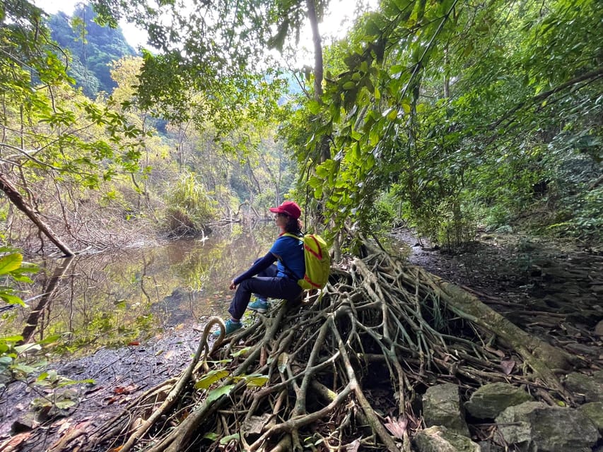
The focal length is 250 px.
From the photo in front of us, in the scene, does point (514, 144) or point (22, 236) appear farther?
point (22, 236)

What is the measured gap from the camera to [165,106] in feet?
14.7

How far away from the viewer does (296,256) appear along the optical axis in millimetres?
2961

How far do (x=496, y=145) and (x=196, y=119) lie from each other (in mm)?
5365

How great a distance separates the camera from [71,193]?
677 cm

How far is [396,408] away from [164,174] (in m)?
24.1

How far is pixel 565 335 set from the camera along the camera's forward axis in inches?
96.3

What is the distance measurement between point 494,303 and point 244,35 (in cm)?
640

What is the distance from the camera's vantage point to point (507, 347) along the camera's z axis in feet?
7.63

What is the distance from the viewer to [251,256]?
920cm

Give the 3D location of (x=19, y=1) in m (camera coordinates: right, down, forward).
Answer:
(-3.87, -3.09, 3.42)

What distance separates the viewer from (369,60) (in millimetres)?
1150

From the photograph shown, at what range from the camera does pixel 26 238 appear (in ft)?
27.5

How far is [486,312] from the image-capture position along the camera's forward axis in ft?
8.55

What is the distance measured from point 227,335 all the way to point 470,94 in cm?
447

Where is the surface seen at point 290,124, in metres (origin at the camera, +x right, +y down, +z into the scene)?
(-0.26, -2.29, 5.63)

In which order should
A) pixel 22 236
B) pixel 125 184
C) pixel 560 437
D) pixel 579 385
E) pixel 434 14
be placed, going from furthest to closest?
1. pixel 125 184
2. pixel 22 236
3. pixel 579 385
4. pixel 560 437
5. pixel 434 14

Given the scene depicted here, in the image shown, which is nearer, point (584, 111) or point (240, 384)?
point (240, 384)

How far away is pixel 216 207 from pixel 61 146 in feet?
42.6

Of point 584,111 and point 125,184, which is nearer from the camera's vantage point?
point 584,111

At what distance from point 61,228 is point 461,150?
1210 centimetres

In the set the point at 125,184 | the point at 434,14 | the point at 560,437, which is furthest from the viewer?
the point at 125,184

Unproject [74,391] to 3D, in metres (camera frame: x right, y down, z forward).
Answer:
(-2.36, 1.72, 2.59)
